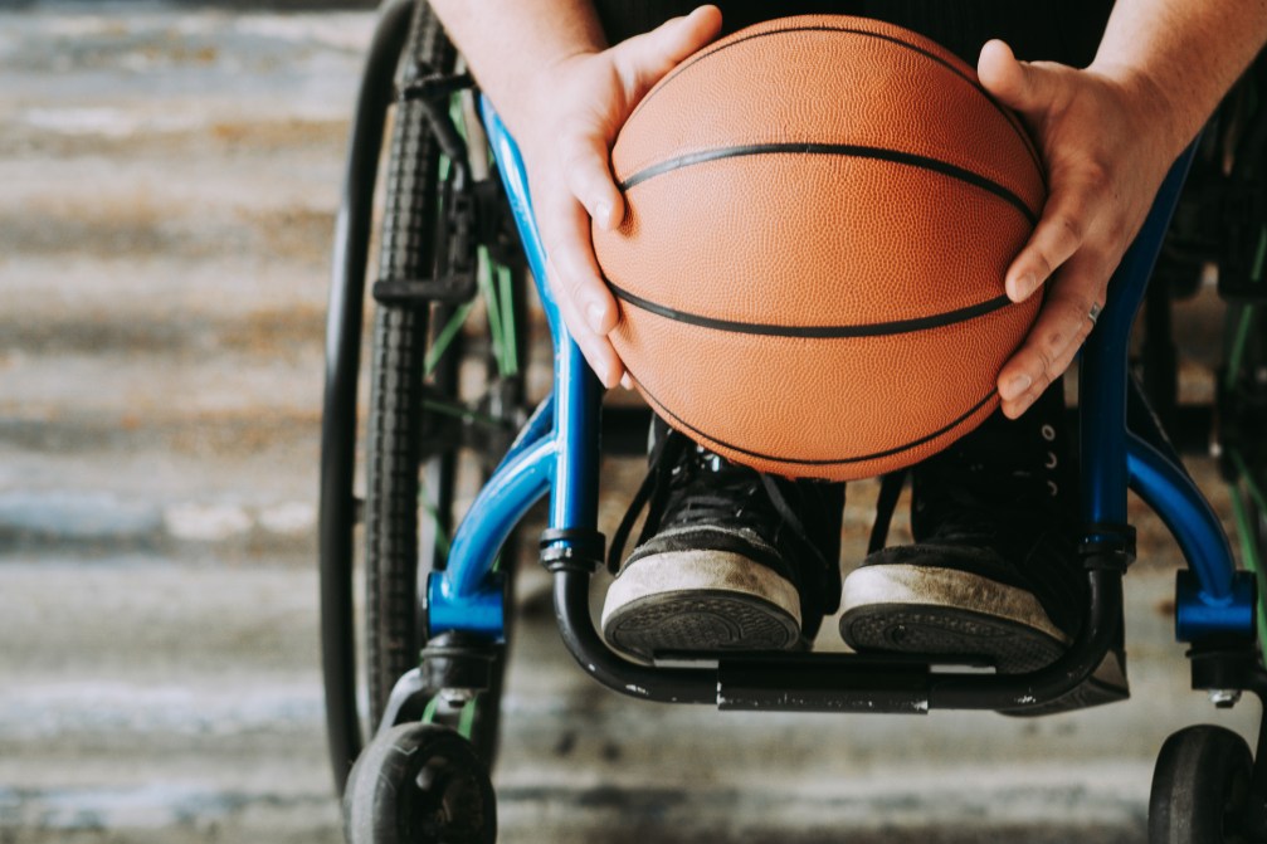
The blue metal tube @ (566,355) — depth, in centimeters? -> 101.4 centimeters.
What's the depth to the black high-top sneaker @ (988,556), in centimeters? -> 99.1 centimeters.
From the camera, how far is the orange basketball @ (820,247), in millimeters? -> 869 millimeters.
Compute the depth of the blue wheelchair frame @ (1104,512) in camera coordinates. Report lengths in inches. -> 39.0 inches.
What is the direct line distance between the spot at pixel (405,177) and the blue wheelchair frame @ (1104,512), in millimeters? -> 564 millimeters.
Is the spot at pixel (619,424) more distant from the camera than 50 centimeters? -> Yes.
